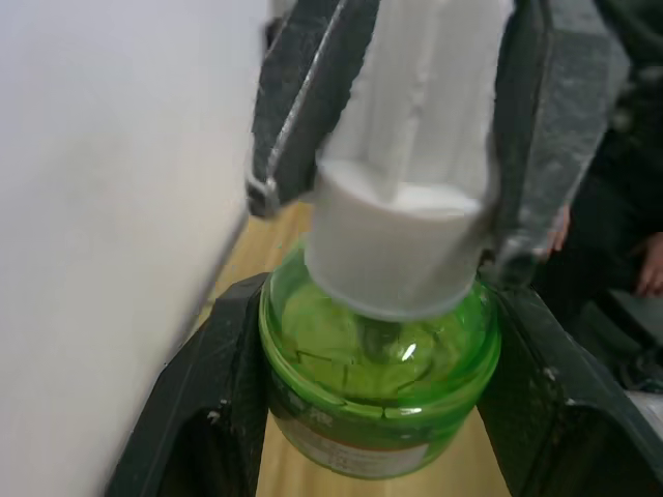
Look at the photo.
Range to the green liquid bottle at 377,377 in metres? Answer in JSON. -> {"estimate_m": 0.062}
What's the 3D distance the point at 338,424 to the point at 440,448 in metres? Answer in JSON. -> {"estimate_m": 0.021}
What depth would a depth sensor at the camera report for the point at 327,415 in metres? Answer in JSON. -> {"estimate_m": 0.062}
